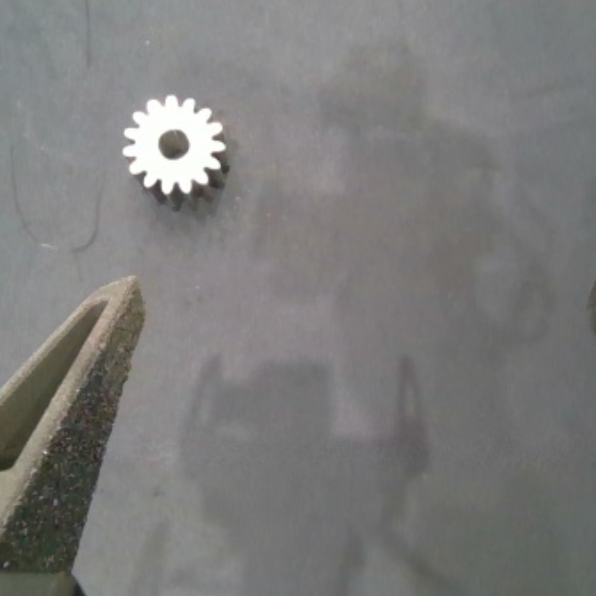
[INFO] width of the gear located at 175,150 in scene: 5 cm
